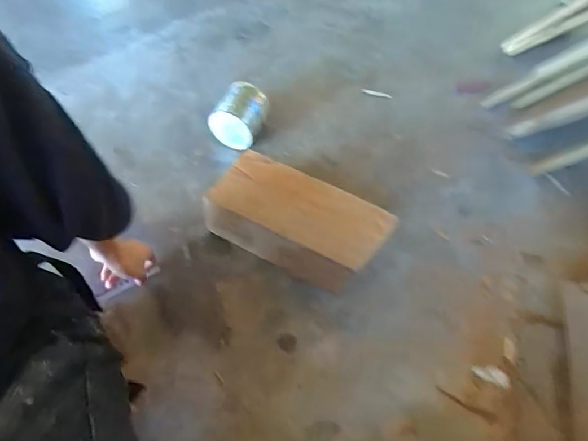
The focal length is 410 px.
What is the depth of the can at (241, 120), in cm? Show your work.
Endpoints: (259, 89), (221, 143)
True span ~ 15.3 cm
Span in the image = sqrt((259 - 221)**2 + (143 - 89)**2) = 66 px
Depth = focal length * true span / span in the image = 410 * 15.3 / 66 = 95.0 cm
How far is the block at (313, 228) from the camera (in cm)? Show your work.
Endpoints: (213, 185), (370, 259)
True span ~ 32.7 cm
Span in the image = sqrt((370 - 213)**2 + (259 - 185)**2) = 174 px
Depth = focal length * true span / span in the image = 410 * 32.7 / 174 = 77.1 cm
